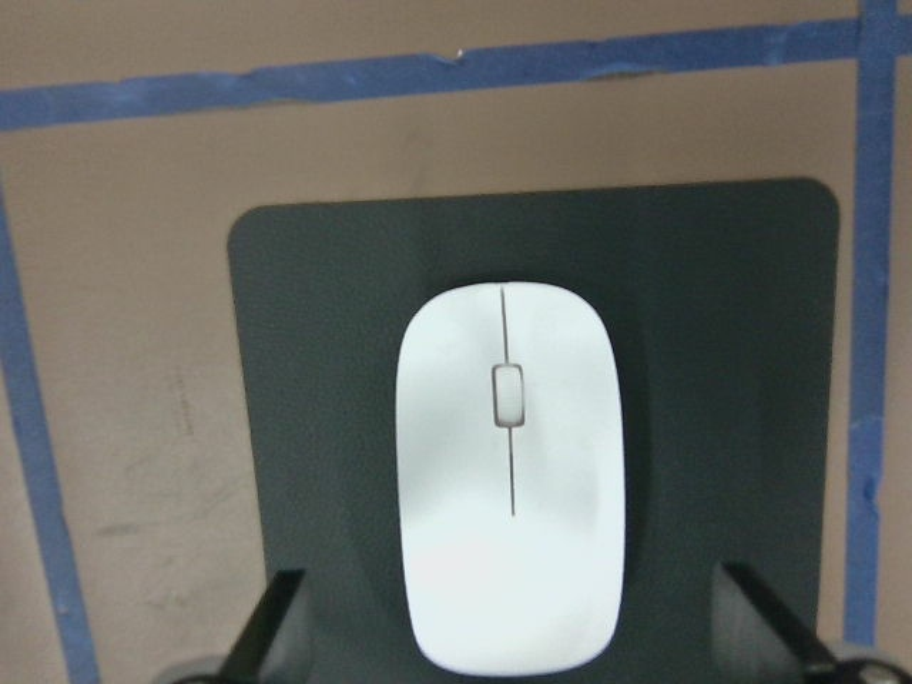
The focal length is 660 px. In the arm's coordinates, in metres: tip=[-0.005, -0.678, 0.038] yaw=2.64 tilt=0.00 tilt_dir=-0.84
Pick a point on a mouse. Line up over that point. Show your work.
Mouse: at (510, 428)
Where the gripper would land: (504, 555)
Error right in the image: about 0.003 m
Error up in the image: about 0.035 m
Image right, in the arm's axes = (cos(yaw), sin(yaw)) = (cos(2.64), sin(2.64)) = (-0.877, 0.481)
Image up, in the arm's axes = (-sin(yaw), cos(yaw)) = (-0.481, -0.877)
Move = error right * image right + error up * image up = 0.003 * (-0.877, 0.481) + 0.035 * (-0.481, -0.877) = (-0.019, -0.029) m
Target = tip + move = (-0.005, -0.678) + (-0.019, -0.029) = (-0.024, -0.707) m
Distance to move = sqrt((-0.019)^2 + (-0.029)^2) = 0.035 m
Lined up before moving (within 0.02 m)? 0.035 >= 0.02, so no
